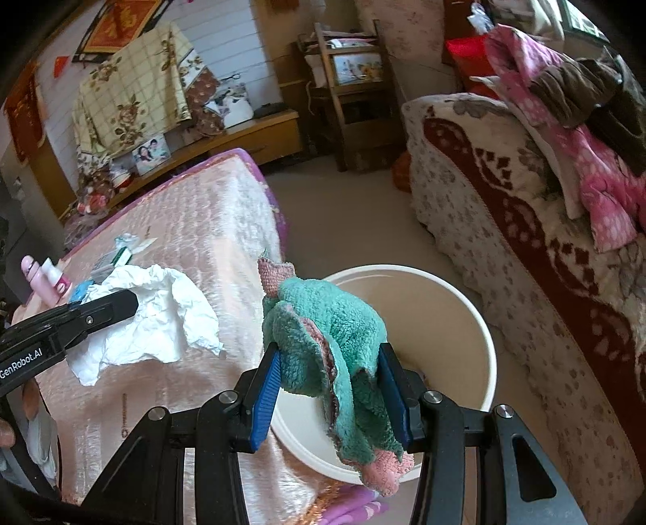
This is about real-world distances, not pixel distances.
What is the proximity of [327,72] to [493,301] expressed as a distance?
4.001 feet

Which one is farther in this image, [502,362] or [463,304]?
[502,362]

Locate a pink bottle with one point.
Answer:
(40, 278)

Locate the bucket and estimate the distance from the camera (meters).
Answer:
(448, 323), 0.298 meters

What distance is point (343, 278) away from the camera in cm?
32.9

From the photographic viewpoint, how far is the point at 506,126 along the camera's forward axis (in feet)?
1.089

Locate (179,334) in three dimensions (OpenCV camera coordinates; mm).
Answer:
(-96, 31, 143)

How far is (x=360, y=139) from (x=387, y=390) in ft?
4.350

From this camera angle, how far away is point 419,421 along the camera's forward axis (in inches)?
2.62

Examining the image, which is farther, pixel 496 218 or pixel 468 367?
pixel 496 218

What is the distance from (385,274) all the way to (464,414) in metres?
0.263

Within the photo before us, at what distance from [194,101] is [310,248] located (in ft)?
3.620

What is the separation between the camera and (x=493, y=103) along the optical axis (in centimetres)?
36.9

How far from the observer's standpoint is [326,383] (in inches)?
3.77

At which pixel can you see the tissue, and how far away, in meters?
[157, 318], 0.140 meters

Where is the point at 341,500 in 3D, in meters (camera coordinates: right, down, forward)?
(0.020, 0.265, 0.223)

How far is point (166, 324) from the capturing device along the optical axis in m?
0.142

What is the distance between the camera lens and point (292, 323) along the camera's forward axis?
107 mm

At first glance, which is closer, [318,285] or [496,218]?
[318,285]

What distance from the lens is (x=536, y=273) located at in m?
0.315
